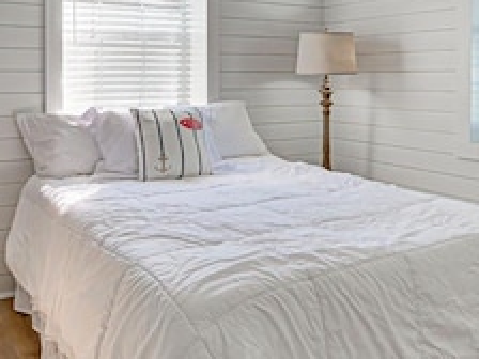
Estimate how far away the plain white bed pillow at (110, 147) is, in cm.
298.0
